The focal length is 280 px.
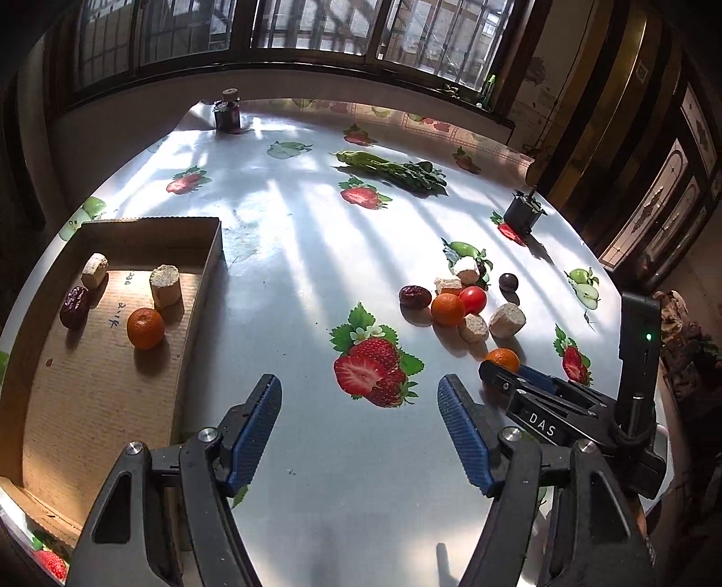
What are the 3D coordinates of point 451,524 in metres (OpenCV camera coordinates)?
(0.066, 0.159, 0.146)

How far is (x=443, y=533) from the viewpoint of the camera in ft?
0.460

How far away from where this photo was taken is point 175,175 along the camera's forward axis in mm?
331

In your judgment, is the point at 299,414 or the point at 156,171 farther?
the point at 156,171

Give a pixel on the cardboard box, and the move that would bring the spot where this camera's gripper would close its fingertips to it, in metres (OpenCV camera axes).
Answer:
[199, 289], offset (-0.119, -0.046, 0.051)

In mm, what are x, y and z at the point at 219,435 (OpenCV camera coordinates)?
(-41, 38, 67)

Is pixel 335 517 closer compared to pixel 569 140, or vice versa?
pixel 335 517

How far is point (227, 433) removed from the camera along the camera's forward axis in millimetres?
69

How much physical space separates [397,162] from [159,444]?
0.551m

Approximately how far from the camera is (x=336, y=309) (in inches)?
9.54

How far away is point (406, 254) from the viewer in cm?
30.9

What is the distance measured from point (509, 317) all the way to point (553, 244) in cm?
33.6

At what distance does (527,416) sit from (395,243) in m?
0.237

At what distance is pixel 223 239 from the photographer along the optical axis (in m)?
0.265

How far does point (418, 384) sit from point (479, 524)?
0.129 m

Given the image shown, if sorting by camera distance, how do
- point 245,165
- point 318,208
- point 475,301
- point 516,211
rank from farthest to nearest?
point 516,211 > point 245,165 > point 318,208 > point 475,301

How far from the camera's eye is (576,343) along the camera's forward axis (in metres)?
0.289

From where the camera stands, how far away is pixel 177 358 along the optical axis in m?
0.178
